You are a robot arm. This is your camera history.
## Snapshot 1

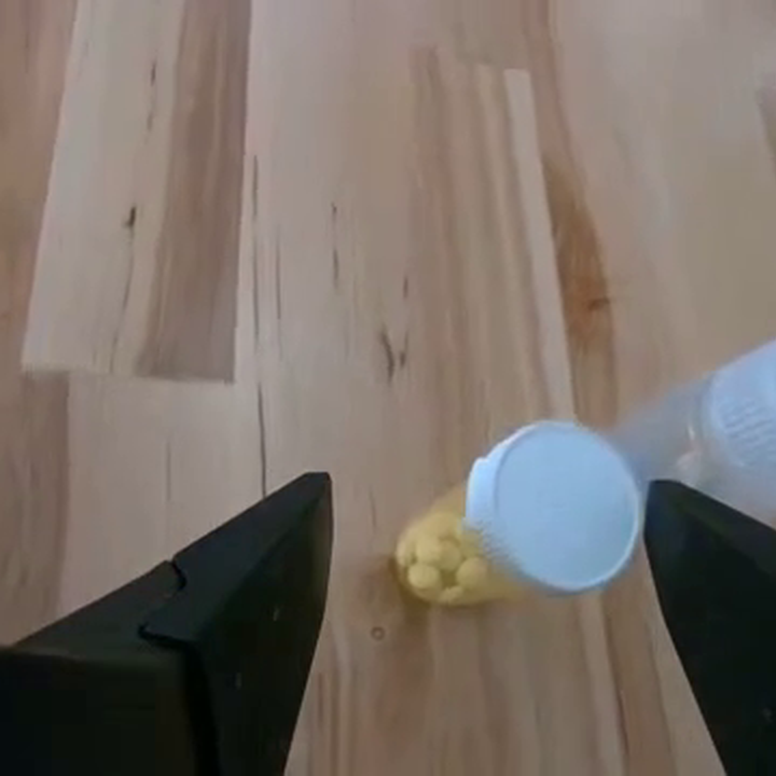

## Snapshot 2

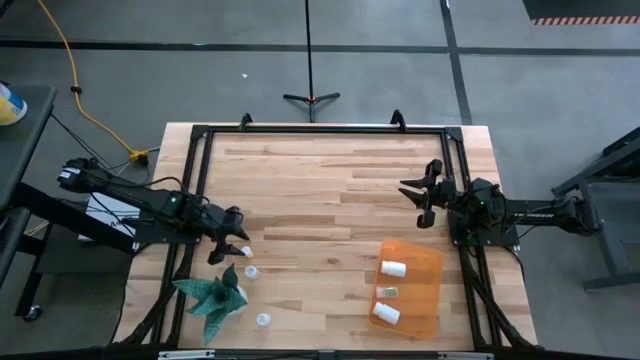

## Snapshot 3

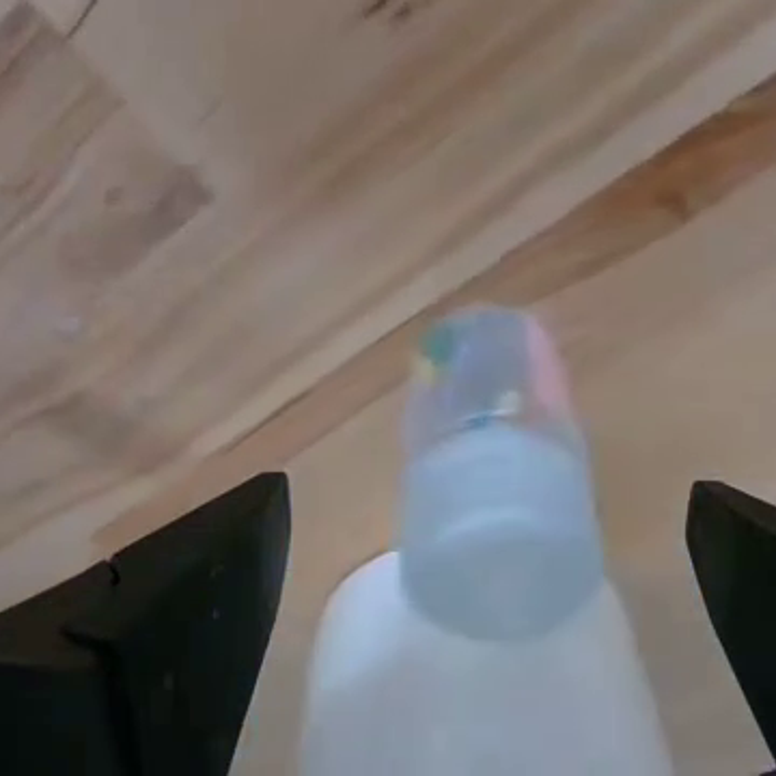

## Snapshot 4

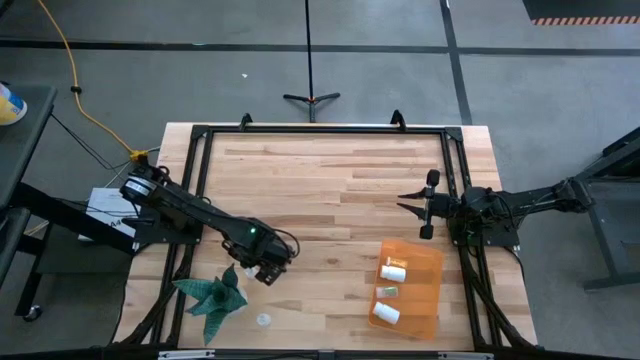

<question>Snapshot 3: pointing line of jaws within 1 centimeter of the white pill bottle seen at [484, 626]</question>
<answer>no</answer>
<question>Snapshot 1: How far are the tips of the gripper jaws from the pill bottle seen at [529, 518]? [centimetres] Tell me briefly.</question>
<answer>Around 0.5 centimeters to the pill bottle seen at [529, 518].</answer>
